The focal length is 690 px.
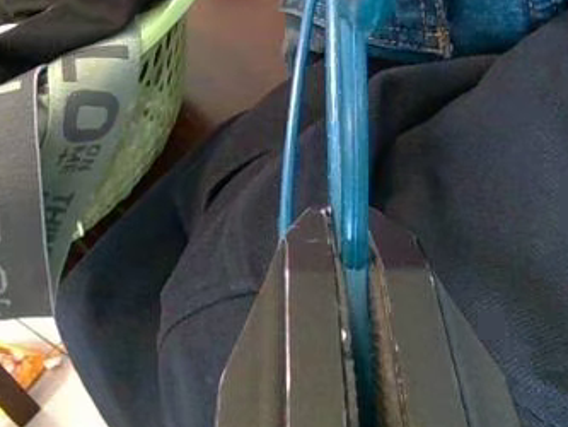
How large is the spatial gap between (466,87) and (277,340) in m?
0.180

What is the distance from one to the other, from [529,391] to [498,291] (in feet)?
0.085

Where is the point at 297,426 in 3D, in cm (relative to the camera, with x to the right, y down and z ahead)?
(0.1, 2.0, 6.8)

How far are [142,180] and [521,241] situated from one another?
230mm

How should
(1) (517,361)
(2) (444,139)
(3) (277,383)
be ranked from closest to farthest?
(3) (277,383)
(1) (517,361)
(2) (444,139)

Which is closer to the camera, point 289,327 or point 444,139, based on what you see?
point 289,327

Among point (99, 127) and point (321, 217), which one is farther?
point (99, 127)

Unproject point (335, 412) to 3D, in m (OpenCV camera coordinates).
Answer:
(0.005, 0.019, 0.069)

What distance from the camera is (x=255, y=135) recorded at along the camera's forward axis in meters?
0.273

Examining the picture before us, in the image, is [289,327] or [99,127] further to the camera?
[99,127]

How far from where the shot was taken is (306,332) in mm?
77

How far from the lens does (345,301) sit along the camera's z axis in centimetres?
8.2

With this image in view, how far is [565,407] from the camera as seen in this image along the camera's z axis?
0.138m

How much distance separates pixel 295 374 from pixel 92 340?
0.712 feet

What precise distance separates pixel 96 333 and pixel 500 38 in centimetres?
19.0

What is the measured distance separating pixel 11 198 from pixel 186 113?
19.8 cm

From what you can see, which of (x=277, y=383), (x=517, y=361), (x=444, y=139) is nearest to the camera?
(x=277, y=383)

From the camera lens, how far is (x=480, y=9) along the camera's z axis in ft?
0.802

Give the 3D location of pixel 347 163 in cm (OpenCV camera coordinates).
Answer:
(0.8, -0.7, 8.7)

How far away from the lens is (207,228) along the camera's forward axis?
0.237 metres

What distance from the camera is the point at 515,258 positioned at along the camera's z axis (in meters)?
0.165

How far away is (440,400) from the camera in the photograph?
71 millimetres

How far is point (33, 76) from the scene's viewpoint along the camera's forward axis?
0.730ft
